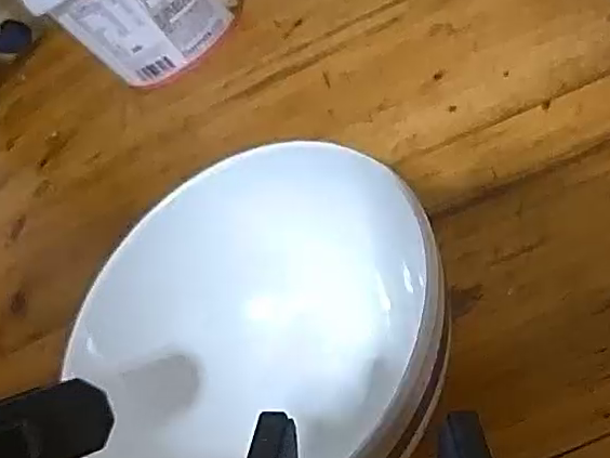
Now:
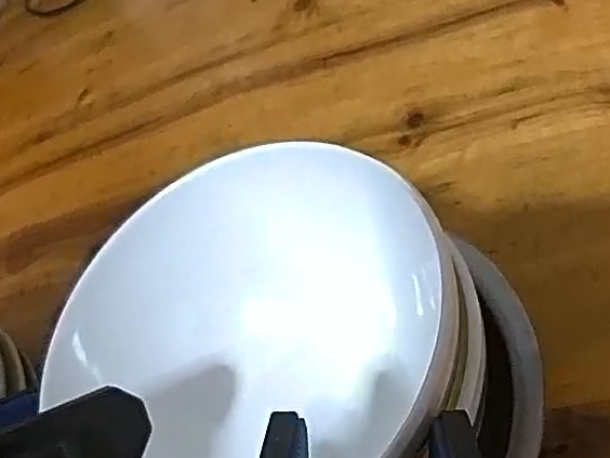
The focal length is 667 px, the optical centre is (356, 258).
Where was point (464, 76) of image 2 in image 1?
hidden
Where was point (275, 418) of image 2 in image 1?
moved
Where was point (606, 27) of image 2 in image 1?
hidden
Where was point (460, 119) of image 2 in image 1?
out of view
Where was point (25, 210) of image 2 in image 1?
out of view
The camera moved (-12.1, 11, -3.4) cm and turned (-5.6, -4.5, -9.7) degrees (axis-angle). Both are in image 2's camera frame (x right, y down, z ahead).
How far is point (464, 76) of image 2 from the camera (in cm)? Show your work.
Match in image 1: hidden, so can't triangulate
Depth ≈ 27.7 cm
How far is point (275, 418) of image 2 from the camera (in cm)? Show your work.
Match in image 1: it moved, so can't triangulate
Depth ≈ 11.5 cm
